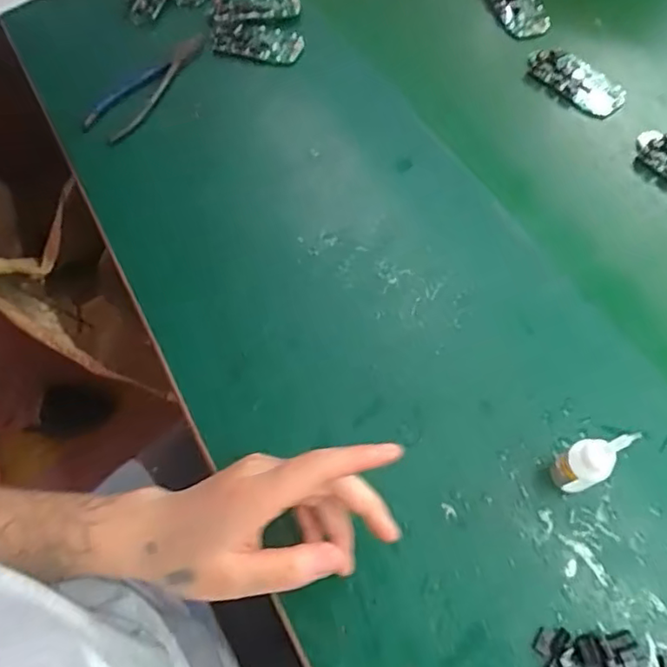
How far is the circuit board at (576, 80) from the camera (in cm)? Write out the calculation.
Edges: (533, 53), (618, 110)
Physical span parallel to the image plane: about 9.8 cm
Span in pixels = sqrt((618 - 533)^2 + (110 - 53)^2) = 102 px
Focal length: about 580 px
Distance = focal length * physical span / span in pixels = 580 * 9.8 / 102 = 55.7 cm
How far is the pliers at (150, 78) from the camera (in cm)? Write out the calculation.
Edges: (89, 130), (191, 37)
Physical span parallel to the image plane: about 13.7 cm
Span in pixels = sqrt((191 - 89)^2 + (130 - 37)^2) = 138 px
Distance = focal length * physical span / span in pixels = 580 * 13.7 / 138 = 57.6 cm
